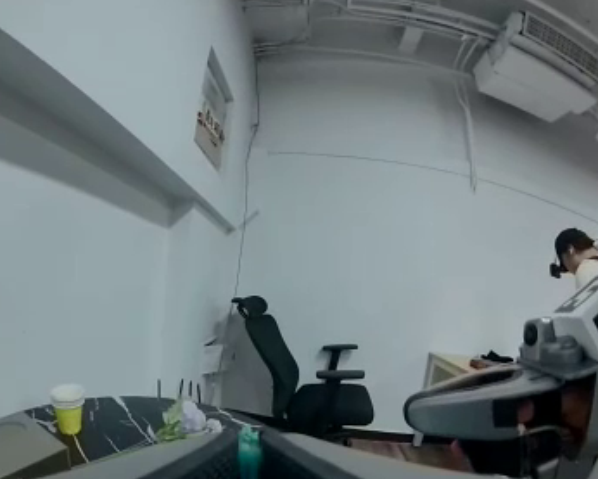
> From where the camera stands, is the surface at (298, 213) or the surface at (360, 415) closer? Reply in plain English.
The surface at (360, 415) is the nearer one.
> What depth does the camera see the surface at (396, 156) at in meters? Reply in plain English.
I'd estimate 2.05 meters.
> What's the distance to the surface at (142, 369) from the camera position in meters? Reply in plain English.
Looks like 0.90 meters.
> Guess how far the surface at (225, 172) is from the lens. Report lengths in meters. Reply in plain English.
Somewhere near 1.55 meters.
